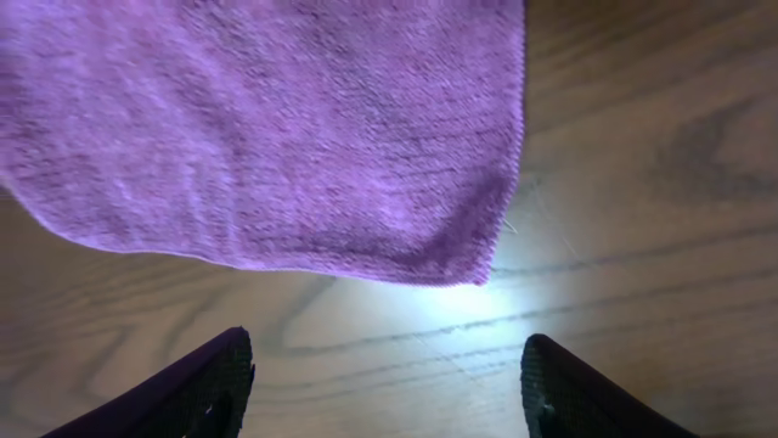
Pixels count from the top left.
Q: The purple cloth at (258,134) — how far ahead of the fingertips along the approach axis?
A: 0.120 m.
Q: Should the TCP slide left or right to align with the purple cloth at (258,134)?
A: Left.
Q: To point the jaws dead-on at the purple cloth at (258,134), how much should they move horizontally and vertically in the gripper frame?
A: Left: 0.063 m; up: 0.028 m.
